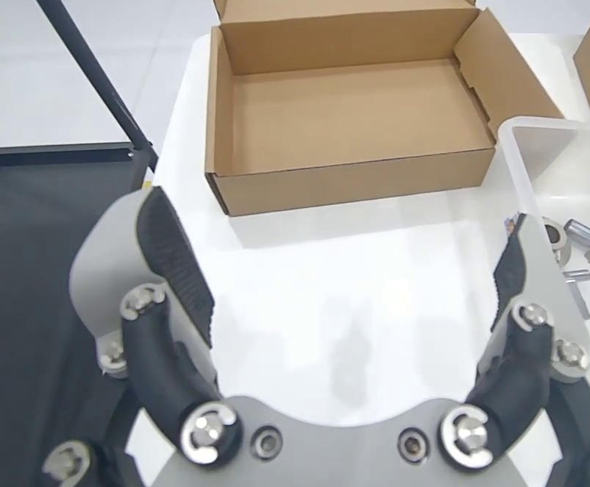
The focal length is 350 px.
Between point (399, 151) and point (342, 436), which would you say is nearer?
point (342, 436)

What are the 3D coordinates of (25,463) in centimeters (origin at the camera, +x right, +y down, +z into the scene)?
(-29.1, 23.7, 40.5)

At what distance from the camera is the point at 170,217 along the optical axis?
10.9cm

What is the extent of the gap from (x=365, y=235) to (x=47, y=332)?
43.1 cm

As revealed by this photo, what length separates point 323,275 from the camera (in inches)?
12.12

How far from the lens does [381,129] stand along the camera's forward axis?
1.217 ft

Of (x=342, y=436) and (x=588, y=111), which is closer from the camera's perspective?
(x=342, y=436)

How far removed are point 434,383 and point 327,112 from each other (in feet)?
0.937

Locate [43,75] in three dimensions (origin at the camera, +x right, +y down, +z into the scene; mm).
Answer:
(-979, -646, 1325)

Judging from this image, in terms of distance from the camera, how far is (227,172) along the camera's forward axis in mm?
327

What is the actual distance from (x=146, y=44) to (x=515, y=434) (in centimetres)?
170.8

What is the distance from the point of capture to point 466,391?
0.263 meters

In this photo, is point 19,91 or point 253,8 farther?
point 19,91

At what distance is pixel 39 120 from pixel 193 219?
126.1 centimetres

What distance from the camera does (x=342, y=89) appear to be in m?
0.400

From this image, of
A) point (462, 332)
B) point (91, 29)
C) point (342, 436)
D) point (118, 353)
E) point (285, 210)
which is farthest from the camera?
point (91, 29)

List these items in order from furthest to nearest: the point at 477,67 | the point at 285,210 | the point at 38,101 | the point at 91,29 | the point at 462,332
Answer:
the point at 91,29 > the point at 38,101 > the point at 477,67 > the point at 285,210 > the point at 462,332

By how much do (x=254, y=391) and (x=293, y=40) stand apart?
36.0 centimetres

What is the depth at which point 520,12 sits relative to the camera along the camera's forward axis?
1.333 meters

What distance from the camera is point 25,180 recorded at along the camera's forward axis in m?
0.610

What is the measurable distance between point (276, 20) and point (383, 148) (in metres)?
0.184

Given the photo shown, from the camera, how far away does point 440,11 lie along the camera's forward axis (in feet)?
1.207

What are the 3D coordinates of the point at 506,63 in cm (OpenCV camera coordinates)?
(22.6, -19.1, 33.6)
